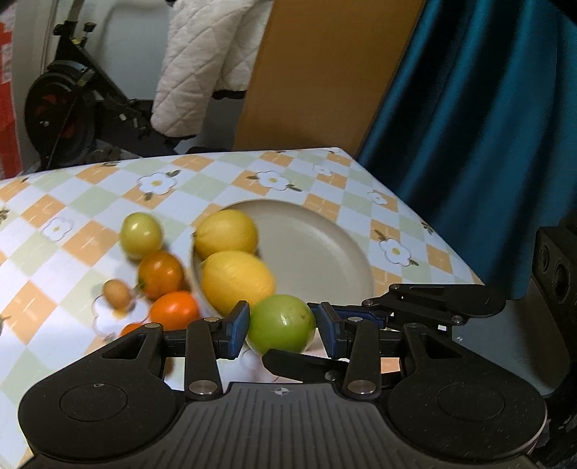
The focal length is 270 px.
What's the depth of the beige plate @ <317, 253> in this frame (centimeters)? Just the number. 31.6
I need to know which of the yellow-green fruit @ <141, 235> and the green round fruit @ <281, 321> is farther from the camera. yellow-green fruit
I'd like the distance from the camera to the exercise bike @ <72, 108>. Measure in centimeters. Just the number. 72.1
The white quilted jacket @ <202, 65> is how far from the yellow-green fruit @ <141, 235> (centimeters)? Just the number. 56.9
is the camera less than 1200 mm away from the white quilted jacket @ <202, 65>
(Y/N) Y
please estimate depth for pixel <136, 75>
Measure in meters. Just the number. 0.936
